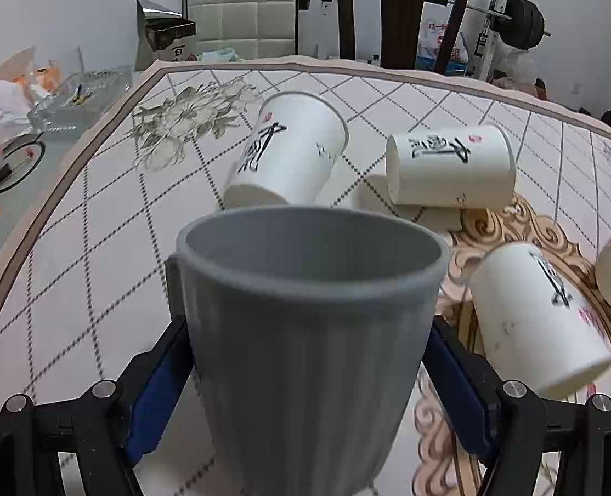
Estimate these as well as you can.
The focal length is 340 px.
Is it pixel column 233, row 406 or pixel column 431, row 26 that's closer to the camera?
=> Pixel column 233, row 406 is nearer.
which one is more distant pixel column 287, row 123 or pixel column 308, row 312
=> Pixel column 287, row 123 is further away.
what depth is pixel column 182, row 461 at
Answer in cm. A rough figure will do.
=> Around 14 cm.
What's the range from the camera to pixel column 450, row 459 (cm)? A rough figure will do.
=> Roughly 15 cm from the viewpoint.
